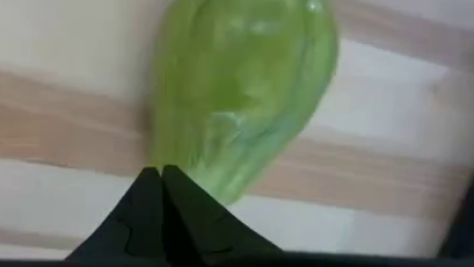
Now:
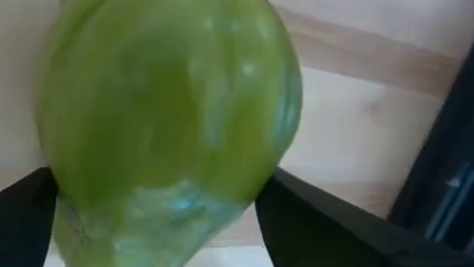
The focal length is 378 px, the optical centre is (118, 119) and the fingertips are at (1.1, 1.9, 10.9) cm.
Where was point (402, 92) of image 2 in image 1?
[464, 74]
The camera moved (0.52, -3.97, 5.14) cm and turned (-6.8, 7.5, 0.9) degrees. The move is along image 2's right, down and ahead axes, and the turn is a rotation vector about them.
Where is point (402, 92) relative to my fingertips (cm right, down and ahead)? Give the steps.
In image 1: (464, 74)
Lens distortion: small
Corrected for the turn = (464, 74) rotated by (6.8, -7.5, -0.9) degrees = (387, 30)
Disparity in y = 30 - 92 = -62 px
Pixels from centre = 30 - 119 = -89 px
Depth = (focal length * move down - pixels from centre * move ahead) / disparity = (378 * (-3.97) - (-89) * 5.14) / (-62) = (-1500.66 - (-457.46)) / (-62) = -1043.2 / (-62) = 16.8 cm
Right of the camera: about 12.8 cm
Down from the camera: about -1.2 cm
Offset = (right, down, depth) - fingertips = (12.8, -1.2, 16.8) - (1.1, 1.9, 10.9) = (11.7, -3.1, 5.9) cm
Between the fingers? no
